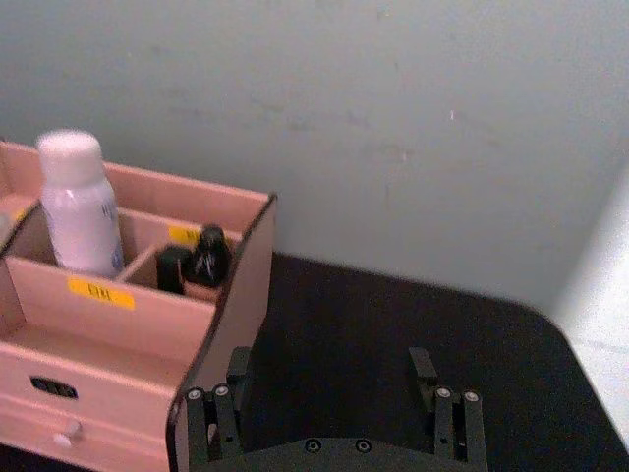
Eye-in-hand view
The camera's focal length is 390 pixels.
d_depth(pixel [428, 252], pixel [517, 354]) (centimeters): 7
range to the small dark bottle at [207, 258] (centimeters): 27
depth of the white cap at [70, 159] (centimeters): 24
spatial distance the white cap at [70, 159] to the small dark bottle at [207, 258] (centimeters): 10
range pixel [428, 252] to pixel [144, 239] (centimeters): 33
